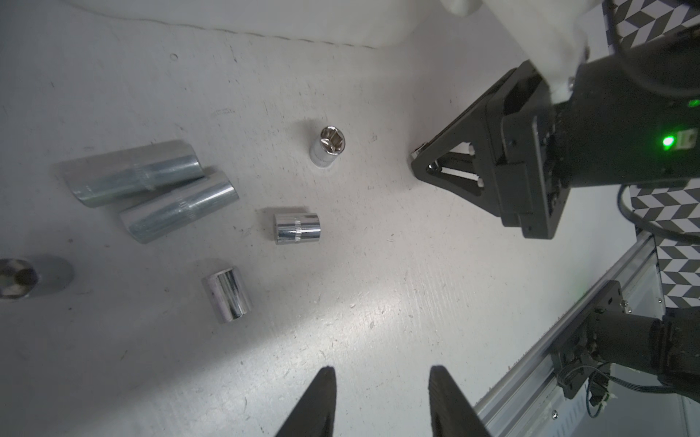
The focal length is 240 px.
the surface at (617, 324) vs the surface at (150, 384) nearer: the surface at (150, 384)
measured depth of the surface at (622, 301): 365 millimetres
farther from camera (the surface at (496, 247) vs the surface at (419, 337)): the surface at (496, 247)
